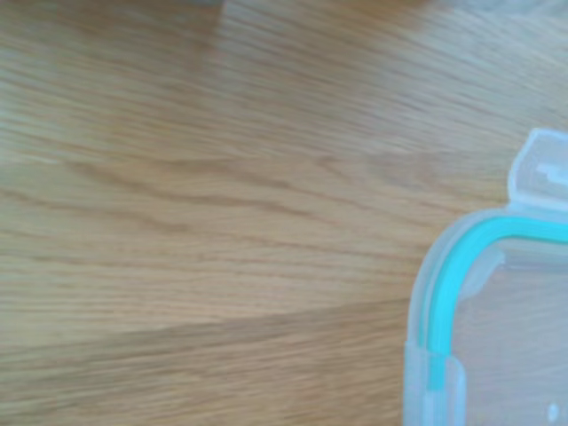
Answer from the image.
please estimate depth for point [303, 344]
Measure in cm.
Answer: about 17.4 cm
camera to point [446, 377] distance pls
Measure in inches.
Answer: about 7.4 in
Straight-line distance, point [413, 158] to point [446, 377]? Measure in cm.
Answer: about 7.8 cm
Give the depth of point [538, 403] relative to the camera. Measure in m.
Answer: about 0.203 m
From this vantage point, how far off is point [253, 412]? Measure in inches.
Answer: about 6.6 in
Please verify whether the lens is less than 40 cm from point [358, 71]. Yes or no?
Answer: yes
